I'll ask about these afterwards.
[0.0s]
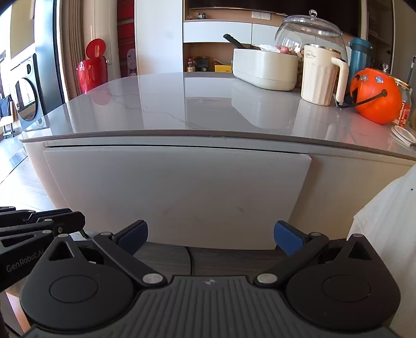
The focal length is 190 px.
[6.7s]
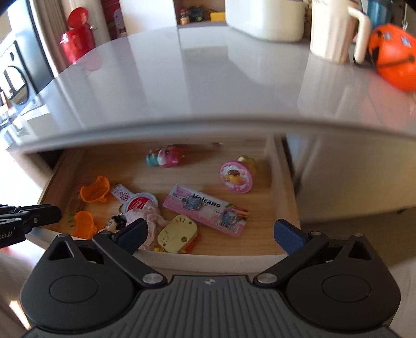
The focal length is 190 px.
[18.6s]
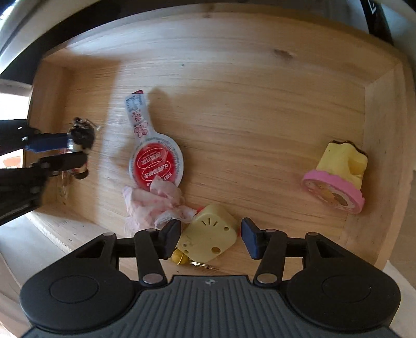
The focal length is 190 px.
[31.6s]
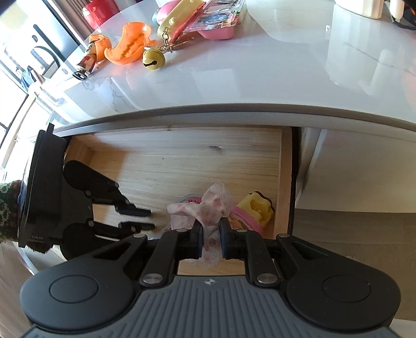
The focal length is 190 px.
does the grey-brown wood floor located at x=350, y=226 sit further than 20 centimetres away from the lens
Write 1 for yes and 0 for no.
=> 1
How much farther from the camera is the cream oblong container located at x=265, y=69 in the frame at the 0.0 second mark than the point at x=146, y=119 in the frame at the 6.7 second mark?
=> 26.1 centimetres
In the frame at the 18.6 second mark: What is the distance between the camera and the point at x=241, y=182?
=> around 19.0 centimetres
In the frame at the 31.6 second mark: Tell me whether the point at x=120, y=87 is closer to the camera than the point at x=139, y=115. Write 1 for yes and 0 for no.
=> 0
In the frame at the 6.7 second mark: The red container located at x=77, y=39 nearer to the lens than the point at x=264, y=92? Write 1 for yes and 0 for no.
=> 0
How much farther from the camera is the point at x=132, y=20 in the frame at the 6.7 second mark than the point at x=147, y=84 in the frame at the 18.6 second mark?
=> 97.8 centimetres
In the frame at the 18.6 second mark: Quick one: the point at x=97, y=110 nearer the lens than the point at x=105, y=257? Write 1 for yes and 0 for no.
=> 0
